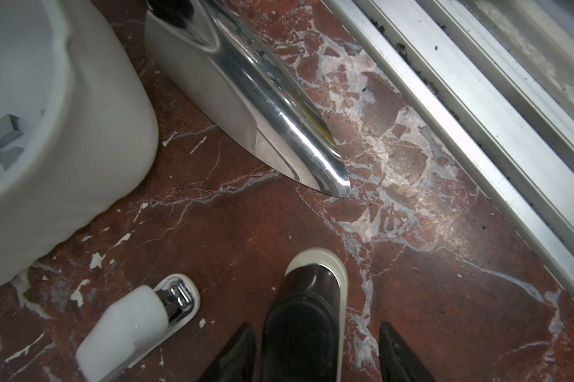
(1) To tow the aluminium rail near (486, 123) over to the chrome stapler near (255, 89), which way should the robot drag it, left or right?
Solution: Left.
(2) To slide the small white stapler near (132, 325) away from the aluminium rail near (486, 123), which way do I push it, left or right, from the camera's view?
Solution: Left.
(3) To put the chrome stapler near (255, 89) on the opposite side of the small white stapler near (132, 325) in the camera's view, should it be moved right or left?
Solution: Left.
